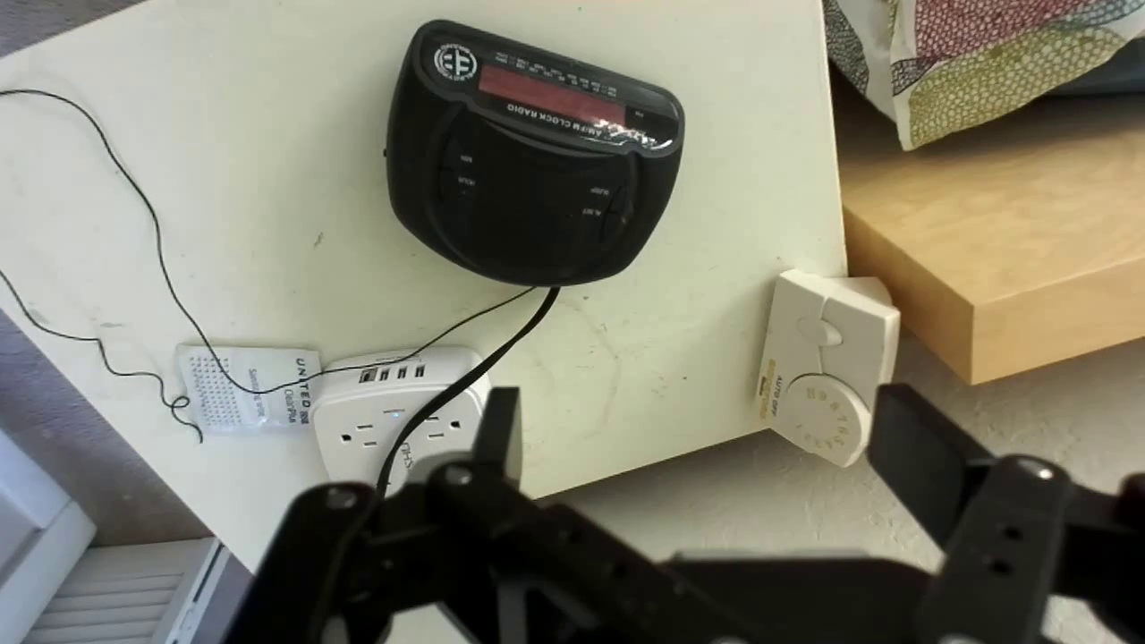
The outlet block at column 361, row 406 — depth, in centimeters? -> 36.1cm.
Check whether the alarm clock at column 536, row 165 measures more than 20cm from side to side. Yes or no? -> No.
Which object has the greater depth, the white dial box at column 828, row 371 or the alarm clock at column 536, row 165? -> The white dial box.
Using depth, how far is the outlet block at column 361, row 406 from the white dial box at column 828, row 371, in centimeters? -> 26.4cm.
